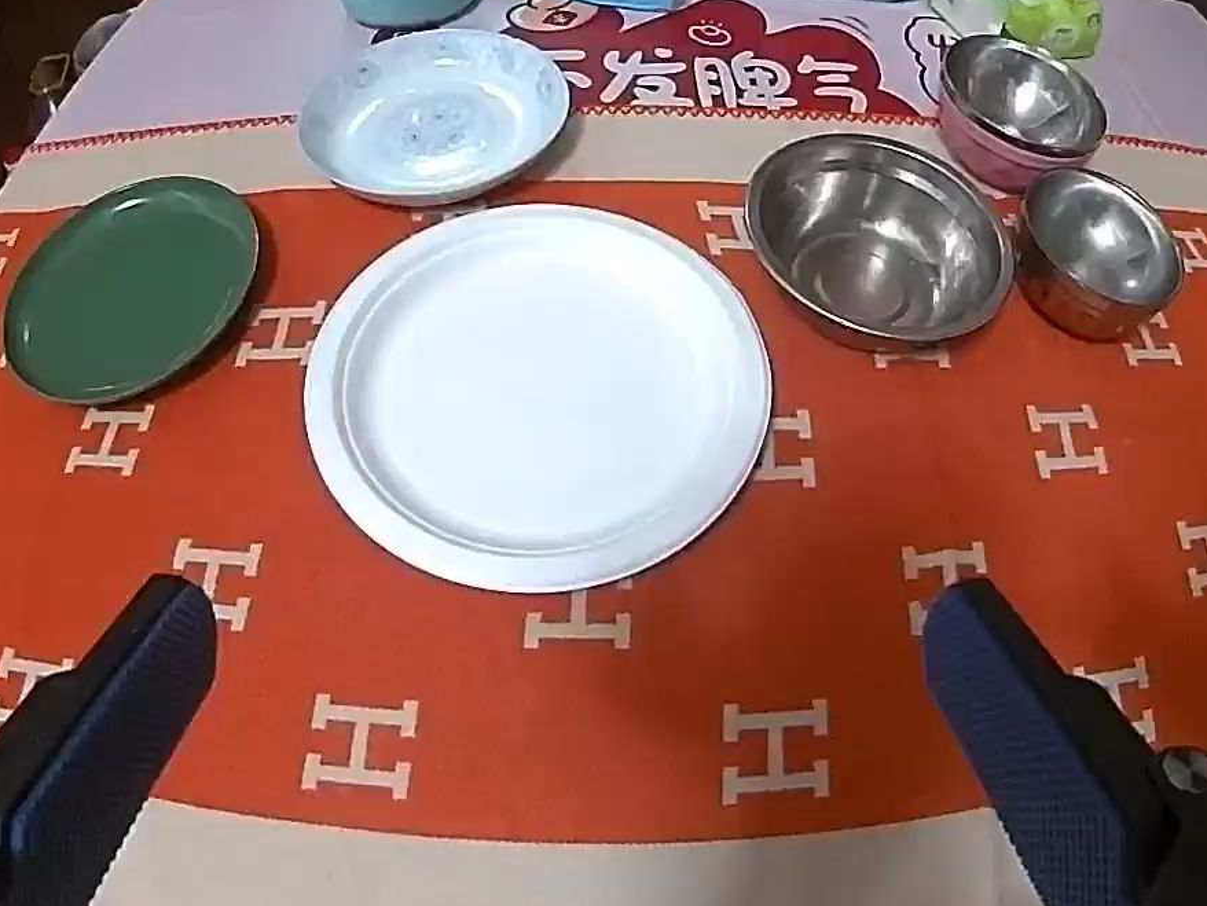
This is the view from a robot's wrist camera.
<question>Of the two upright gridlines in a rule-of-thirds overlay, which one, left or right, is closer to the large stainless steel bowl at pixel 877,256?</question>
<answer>right</answer>
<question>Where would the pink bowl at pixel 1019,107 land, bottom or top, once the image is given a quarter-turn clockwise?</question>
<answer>bottom</answer>
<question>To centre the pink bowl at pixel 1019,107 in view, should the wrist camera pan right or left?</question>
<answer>right</answer>
